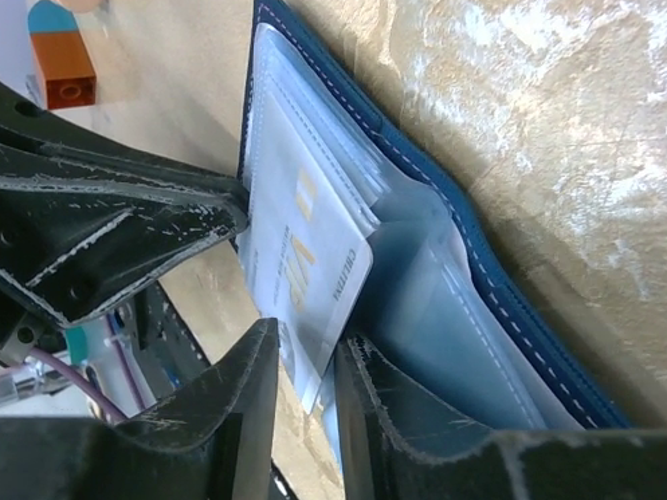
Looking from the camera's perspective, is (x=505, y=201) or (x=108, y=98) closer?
(x=505, y=201)

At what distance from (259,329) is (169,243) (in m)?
0.058

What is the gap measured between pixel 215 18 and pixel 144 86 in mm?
98

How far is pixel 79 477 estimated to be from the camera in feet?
0.106

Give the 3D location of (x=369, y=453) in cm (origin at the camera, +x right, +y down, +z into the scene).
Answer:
(0.5, 2.7, 7.0)

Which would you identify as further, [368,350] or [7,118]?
[7,118]

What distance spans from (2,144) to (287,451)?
0.533 ft

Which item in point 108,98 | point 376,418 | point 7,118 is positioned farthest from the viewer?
point 108,98

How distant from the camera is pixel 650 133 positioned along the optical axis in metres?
0.078

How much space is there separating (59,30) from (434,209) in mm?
340

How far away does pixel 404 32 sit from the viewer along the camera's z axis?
0.112 metres

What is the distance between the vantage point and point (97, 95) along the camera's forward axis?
351 millimetres

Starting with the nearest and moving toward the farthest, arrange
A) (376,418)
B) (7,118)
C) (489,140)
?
1. (376,418)
2. (489,140)
3. (7,118)

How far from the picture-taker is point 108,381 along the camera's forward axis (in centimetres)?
65.0

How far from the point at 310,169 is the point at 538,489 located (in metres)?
0.099

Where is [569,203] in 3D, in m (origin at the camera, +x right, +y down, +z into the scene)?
(0.040, -0.008, 0.091)

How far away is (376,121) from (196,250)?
84 mm

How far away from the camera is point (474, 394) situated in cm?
10.3

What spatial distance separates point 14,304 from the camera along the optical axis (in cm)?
18.6

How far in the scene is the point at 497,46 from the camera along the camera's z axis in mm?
95

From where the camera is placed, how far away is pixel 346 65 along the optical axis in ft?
0.425

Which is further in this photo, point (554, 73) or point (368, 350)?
point (368, 350)

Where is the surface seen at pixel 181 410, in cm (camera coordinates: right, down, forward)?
(-2.4, 2.5, 8.0)
